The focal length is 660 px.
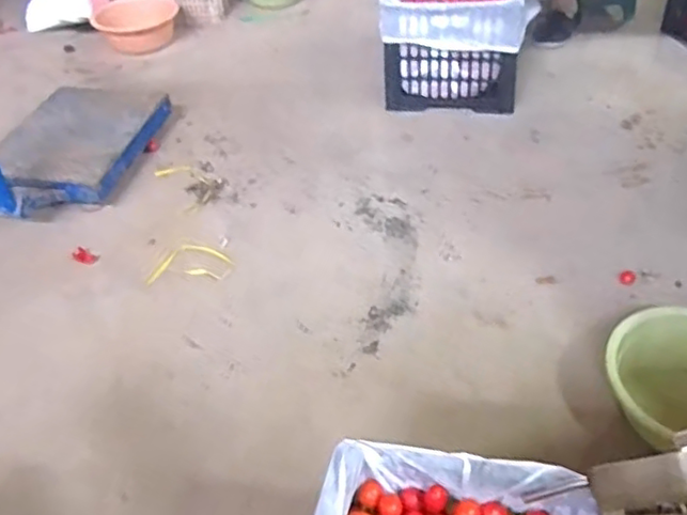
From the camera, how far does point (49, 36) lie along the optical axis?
6.908 ft

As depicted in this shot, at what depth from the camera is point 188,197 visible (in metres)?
1.495

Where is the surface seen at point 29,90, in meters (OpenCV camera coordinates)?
(-0.881, -0.473, 1.923)

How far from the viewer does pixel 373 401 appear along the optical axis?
1.071 m

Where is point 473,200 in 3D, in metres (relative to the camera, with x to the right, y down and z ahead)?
(0.285, -0.124, 1.401)

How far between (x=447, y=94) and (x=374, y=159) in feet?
0.920

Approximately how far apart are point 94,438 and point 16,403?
6.47 inches

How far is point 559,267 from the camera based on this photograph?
1.238 m

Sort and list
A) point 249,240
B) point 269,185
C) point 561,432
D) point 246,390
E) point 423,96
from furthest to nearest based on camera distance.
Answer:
point 423,96, point 269,185, point 249,240, point 246,390, point 561,432

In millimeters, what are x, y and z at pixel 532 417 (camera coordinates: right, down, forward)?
(300, 252, 1018)

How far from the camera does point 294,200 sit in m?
1.456

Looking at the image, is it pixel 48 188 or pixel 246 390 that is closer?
pixel 246 390

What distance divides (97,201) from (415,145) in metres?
0.732

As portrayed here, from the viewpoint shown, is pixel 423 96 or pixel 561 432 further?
pixel 423 96

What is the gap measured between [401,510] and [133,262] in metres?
0.869

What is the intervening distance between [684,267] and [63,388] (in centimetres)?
112.4

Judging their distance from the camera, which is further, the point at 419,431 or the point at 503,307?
the point at 503,307

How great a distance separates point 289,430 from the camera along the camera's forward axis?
104.3 cm

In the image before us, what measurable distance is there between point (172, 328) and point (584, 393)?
0.723m

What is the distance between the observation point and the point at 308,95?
5.965 ft

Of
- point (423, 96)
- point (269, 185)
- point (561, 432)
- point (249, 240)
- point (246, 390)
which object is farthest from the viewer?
point (423, 96)

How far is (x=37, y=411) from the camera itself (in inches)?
43.48

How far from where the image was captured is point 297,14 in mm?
2201
